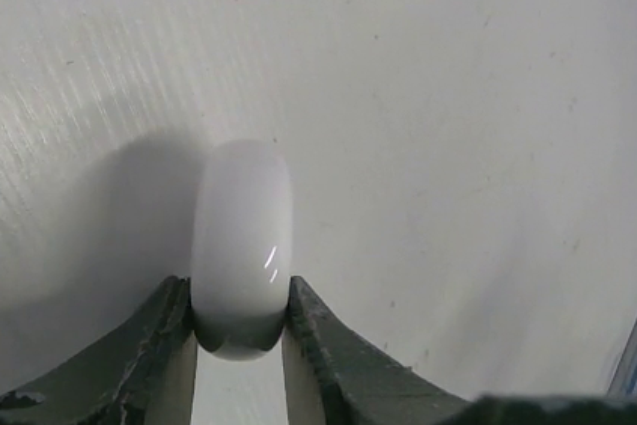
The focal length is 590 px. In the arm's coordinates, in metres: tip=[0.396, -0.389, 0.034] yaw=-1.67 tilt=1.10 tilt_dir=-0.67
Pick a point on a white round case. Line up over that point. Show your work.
White round case: pixel (241, 244)
Spot straight below the gripper: (204, 282)
Error right in the image: about -0.025 m (measured parallel to the ground, though from here the point appears right of the landing spot)
Error up in the image: about 0.014 m
Image right, in the arm's axes = (cos(yaw), sin(yaw)) = (cos(-1.67), sin(-1.67)) = (-0.099, -0.995)
Image up, in the arm's axes = (-sin(yaw), cos(yaw)) = (0.995, -0.099)
Move = error right * image right + error up * image up = -0.025 * (-0.099, -0.995) + 0.014 * (0.995, -0.099) = (0.016, 0.023) m
Target = tip + move = (0.396, -0.389) + (0.016, 0.023) = (0.412, -0.366) m
Length of the move = sqrt(0.016^2 + 0.023^2) = 0.028 m
Lined up already (within 0.02 m)? 0.028 >= 0.02, so no
